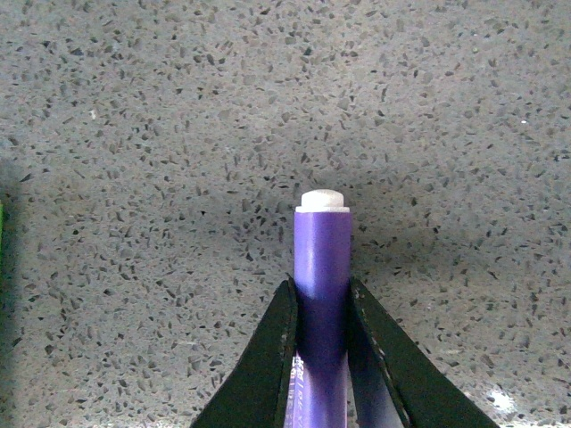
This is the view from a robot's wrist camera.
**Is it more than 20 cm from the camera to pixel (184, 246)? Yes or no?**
No.

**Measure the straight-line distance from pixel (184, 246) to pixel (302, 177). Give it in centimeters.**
It's about 4.2 cm.

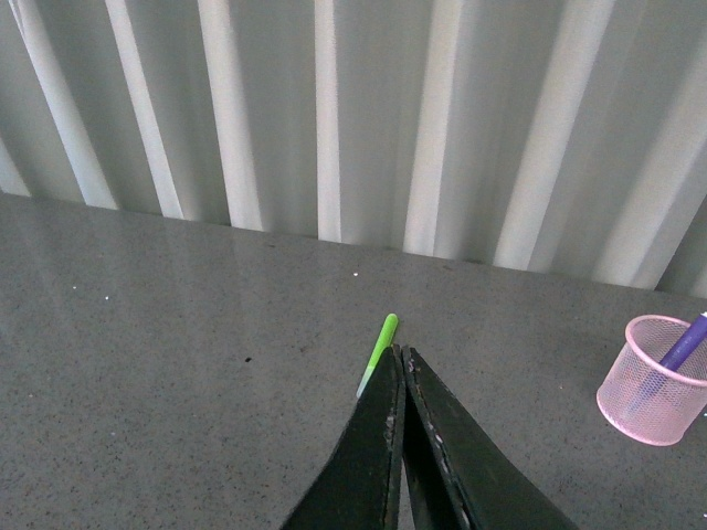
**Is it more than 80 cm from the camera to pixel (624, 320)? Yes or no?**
No.

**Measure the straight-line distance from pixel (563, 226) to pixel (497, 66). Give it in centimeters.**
It's about 25.0 cm.

